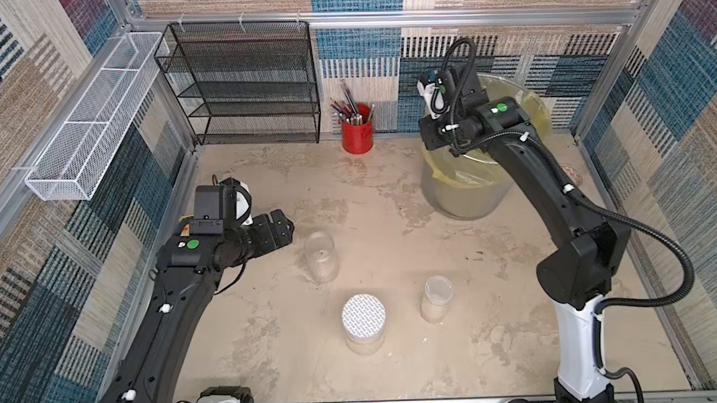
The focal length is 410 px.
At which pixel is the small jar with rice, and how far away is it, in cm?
(435, 307), 84.9 cm
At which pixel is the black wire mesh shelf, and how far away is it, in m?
(241, 82), 1.124 m
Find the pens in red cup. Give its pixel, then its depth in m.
(346, 112), 1.142 m
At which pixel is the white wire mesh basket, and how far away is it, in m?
(137, 59), 0.937 m
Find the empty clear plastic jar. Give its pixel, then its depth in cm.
(323, 265), 91.6 cm
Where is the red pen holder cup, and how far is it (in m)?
(357, 138), 1.160 m
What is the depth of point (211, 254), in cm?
54.3
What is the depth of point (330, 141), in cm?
122.2
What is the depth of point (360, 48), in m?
1.045
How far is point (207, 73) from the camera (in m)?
1.098
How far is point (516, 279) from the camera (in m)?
0.944
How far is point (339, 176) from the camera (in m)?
1.140
